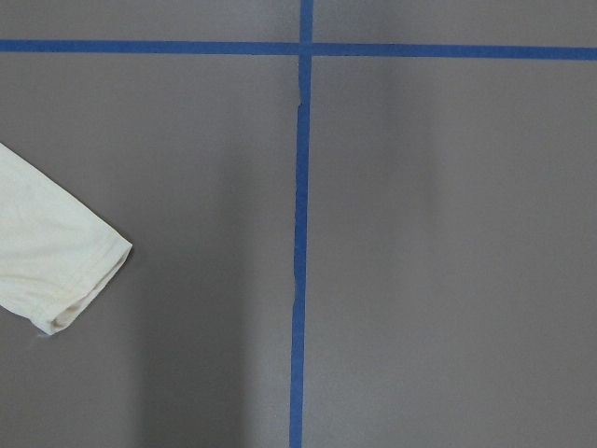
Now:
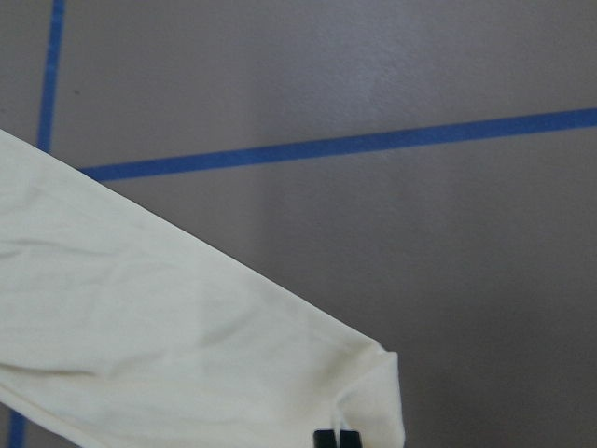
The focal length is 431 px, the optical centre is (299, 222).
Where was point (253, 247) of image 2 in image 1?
out of view
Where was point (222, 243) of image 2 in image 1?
out of view
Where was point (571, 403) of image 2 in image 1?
[150, 214]
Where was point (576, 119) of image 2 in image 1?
[188, 46]
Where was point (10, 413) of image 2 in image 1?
out of view
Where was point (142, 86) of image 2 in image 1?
out of view
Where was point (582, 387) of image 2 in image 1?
[158, 206]
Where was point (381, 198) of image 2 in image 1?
[62, 84]
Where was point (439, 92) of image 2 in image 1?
[109, 15]
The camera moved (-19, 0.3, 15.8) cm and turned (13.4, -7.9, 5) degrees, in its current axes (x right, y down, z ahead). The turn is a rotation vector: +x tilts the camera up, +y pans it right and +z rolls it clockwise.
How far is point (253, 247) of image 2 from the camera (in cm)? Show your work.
Match in image 1: out of view, so can't triangulate
Depth ≈ 23.4 cm
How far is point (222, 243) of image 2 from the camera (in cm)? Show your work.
Match in image 1: out of view, so can't triangulate
Depth ≈ 23.8 cm
